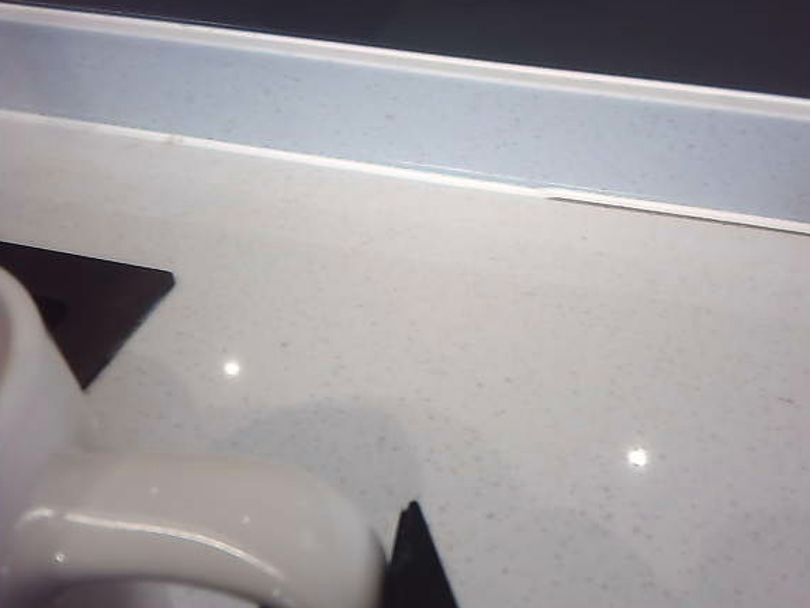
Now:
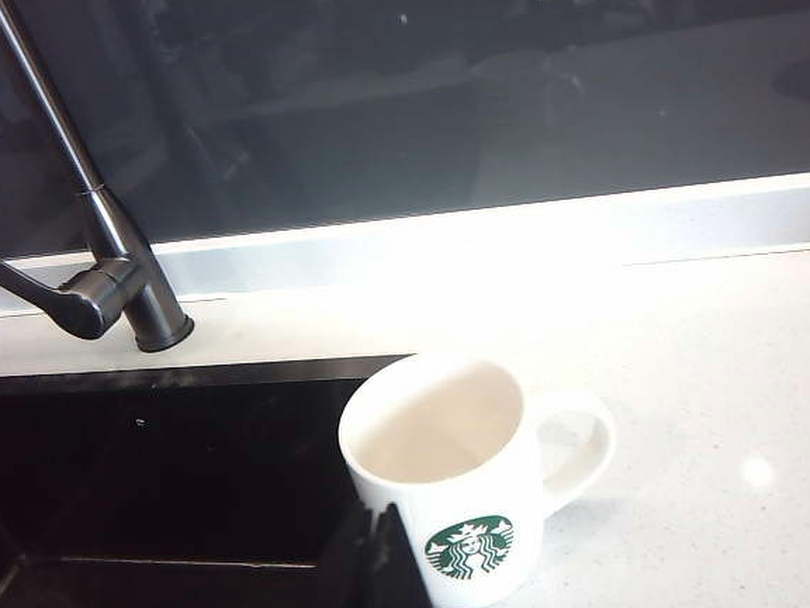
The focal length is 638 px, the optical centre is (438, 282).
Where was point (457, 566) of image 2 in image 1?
out of view
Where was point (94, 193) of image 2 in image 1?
out of view
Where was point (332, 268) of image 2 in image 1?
[81, 88]
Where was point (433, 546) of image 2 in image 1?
out of view
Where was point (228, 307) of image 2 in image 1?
out of view
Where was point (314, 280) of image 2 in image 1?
[51, 104]
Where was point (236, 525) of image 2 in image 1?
out of view
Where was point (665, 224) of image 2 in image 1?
[644, 143]
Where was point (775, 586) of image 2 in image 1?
out of view
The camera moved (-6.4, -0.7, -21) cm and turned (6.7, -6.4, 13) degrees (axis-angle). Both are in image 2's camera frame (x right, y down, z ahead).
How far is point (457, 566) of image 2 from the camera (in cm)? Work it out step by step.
Same point in image 1: out of view, so can't triangulate
Depth ≈ 27.4 cm
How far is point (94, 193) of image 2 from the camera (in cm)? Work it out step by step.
Same point in image 1: out of view, so can't triangulate
Depth ≈ 48.9 cm
